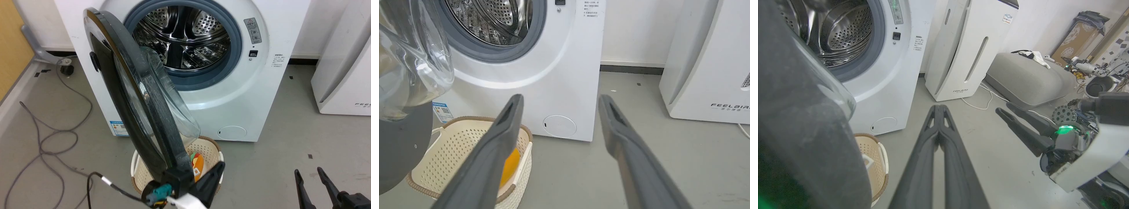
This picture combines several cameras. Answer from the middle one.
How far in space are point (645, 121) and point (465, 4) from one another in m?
0.862

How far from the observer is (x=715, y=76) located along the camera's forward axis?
60.2 cm

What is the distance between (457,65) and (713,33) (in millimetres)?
739

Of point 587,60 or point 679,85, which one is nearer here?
point 587,60

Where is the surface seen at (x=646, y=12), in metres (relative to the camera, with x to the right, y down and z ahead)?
(0.361, -0.404, 0.817)

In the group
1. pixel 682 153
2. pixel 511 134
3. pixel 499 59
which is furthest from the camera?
pixel 682 153

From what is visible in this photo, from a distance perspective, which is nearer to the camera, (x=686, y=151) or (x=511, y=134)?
(x=511, y=134)

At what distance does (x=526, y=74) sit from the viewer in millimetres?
537

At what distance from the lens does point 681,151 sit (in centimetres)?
66.7

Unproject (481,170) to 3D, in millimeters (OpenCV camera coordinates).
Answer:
(-29, 23, 68)

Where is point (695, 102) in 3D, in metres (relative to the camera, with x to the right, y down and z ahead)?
(0.470, -0.007, 0.693)

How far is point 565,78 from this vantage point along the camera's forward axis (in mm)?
506

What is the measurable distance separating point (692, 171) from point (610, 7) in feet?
2.299

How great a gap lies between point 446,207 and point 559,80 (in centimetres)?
46.7

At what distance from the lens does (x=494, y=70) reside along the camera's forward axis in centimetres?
55.1

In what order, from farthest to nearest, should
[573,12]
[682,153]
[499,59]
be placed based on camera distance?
[682,153], [499,59], [573,12]

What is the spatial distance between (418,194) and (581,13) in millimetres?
694

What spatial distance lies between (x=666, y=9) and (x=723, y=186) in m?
0.681

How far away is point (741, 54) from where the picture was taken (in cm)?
53.8

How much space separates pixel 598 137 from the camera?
718 mm

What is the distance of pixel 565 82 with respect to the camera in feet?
1.688

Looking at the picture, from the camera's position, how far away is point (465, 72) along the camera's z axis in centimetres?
57.2

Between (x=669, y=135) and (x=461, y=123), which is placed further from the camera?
(x=669, y=135)
